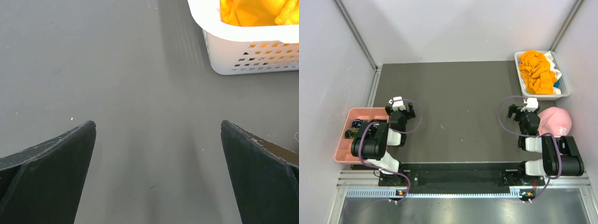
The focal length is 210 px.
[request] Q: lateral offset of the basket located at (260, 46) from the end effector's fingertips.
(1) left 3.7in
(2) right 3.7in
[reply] (2) right 3.7in
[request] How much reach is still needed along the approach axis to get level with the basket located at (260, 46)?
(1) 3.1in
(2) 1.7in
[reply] (1) 3.1in
